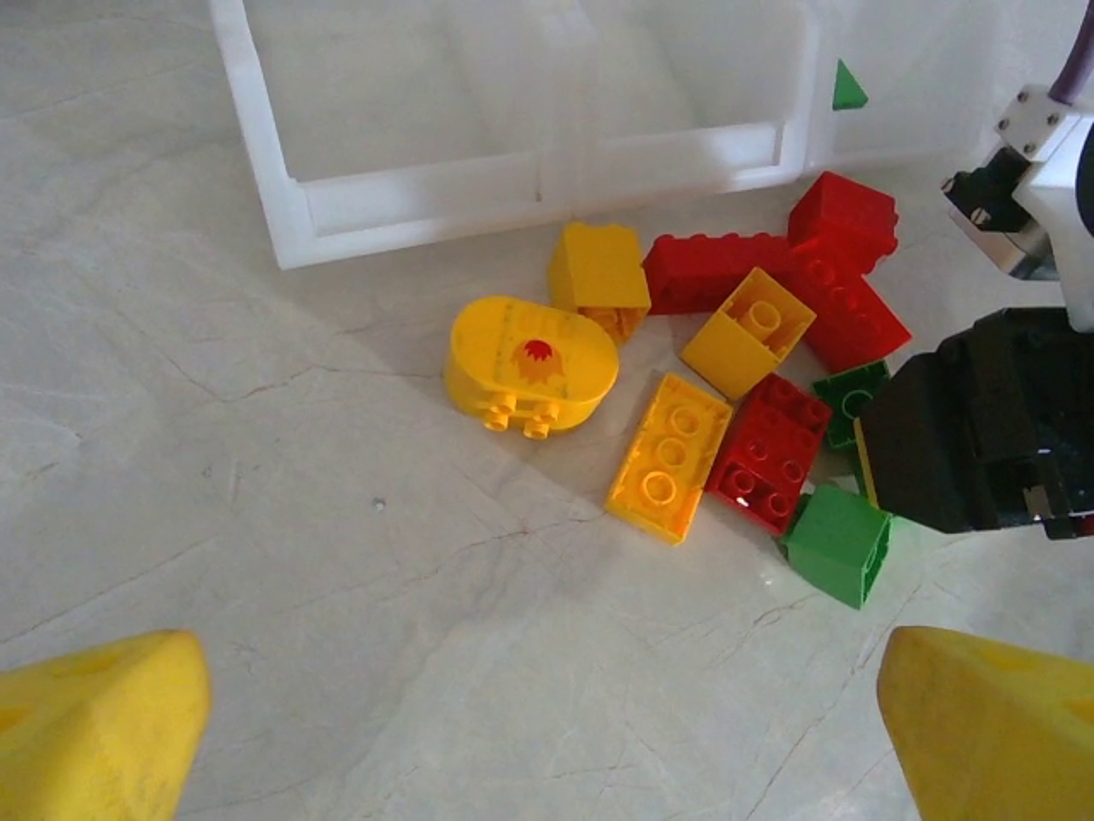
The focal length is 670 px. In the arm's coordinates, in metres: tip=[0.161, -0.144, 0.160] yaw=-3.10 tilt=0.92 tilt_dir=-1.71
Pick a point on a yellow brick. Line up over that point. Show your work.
Yellow brick: pixel (655, 495)
Where the gripper would land: (436, 705)
Gap right in the image ~ 0.077 m
Gap up in the image ~ 0.074 m
Image right, in the arm's axes = (cos(yaw), sin(yaw)) = (cos(-3.10), sin(-3.10)) = (-0.999, -0.042)
Image up, in the arm's axes = (-sin(yaw), cos(yaw)) = (0.042, -0.999)
Move = gap right * image right + gap up * image up = 0.077 * (-0.999, -0.042) + 0.074 * (0.042, -0.999) = (-0.074, -0.077) m
New position = tip + move = (0.161, -0.144) + (-0.074, -0.077) = (0.087, -0.221) m
Length of the move = sqrt((-0.074)**2 + (-0.077)**2) = 0.107 m
Already lined up (within 0.02 m)? 0.107 >= 0.02, so no
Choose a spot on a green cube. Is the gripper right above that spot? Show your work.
Green cube: pixel (838, 543)
Where the gripper would land: (436, 705)
Gap right in the image ~ 0.142 m
Gap up in the image ~ 0.055 m
Image right, in the arm's axes = (cos(yaw), sin(yaw)) = (cos(-3.10), sin(-3.10)) = (-0.999, -0.042)
Image up, in the arm's axes = (-sin(yaw), cos(yaw)) = (0.042, -0.999)
Move = gap right * image right + gap up * image up = 0.142 * (-0.999, -0.042) + 0.055 * (0.042, -0.999) = (-0.140, -0.061) m
New position = tip + move = (0.161, -0.144) + (-0.140, -0.061) = (0.021, -0.205) m
Length of the move = sqrt((-0.140)**2 + (-0.061)**2) = 0.153 m
Lined up (within 0.02 m)? 0.153 >= 0.02, so no
